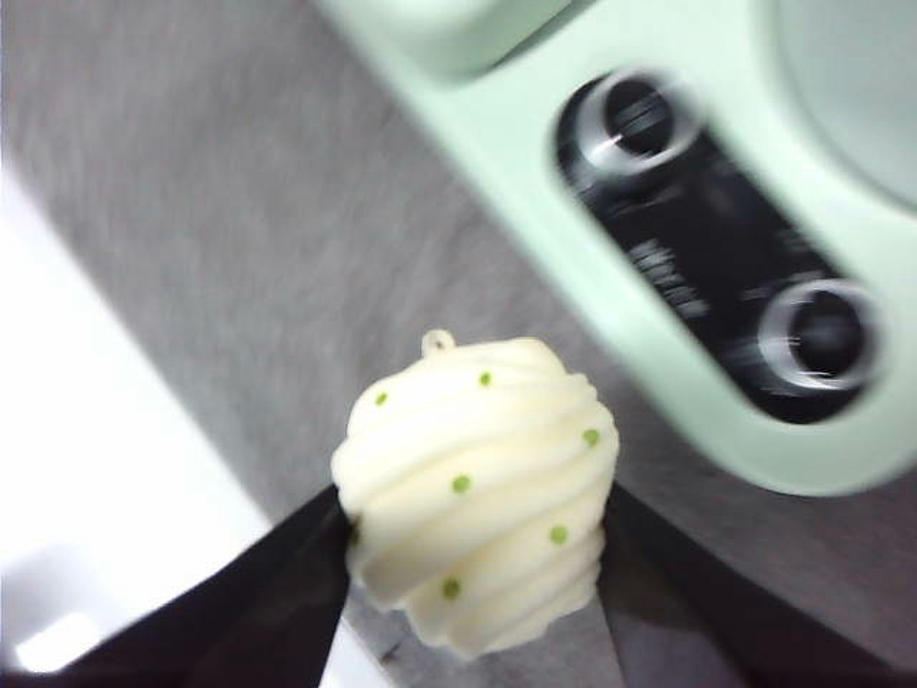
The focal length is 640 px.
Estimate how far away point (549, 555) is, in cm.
10.4
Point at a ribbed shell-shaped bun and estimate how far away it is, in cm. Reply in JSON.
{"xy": [473, 466], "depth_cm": 10.5}
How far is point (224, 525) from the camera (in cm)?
26.4
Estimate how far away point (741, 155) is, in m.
0.21
